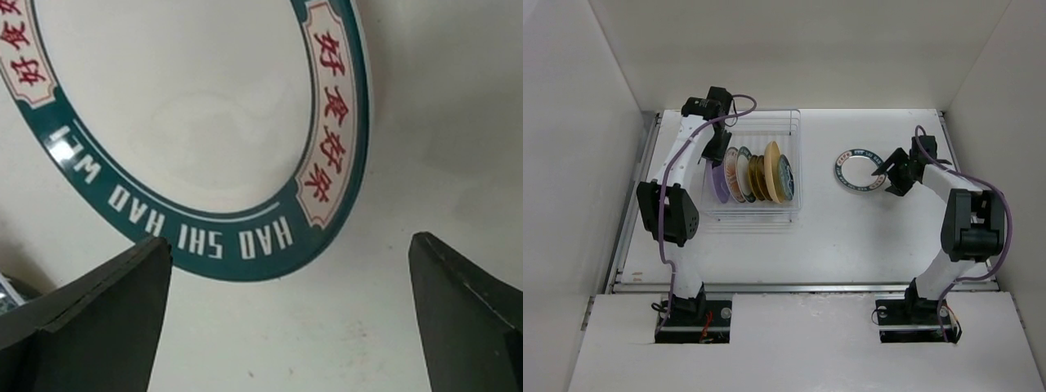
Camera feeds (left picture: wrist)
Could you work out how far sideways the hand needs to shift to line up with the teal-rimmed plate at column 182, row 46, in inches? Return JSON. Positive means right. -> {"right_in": -1.5}
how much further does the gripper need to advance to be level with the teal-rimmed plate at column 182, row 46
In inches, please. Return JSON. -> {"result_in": 2.8}
